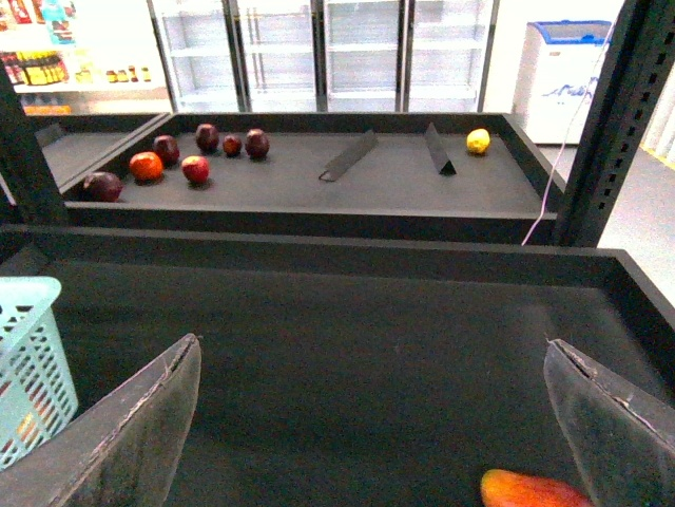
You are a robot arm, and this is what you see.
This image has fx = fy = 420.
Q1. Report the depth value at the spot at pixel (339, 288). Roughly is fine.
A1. It's 74 cm away.

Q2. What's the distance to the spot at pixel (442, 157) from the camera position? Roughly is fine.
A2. About 118 cm.

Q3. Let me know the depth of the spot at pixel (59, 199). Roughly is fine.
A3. The depth is 86 cm.

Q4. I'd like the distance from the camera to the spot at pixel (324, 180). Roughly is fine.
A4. The depth is 112 cm.

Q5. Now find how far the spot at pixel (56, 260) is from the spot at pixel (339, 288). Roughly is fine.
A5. Somewhere around 59 cm.

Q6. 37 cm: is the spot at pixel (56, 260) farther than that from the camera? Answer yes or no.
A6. Yes.

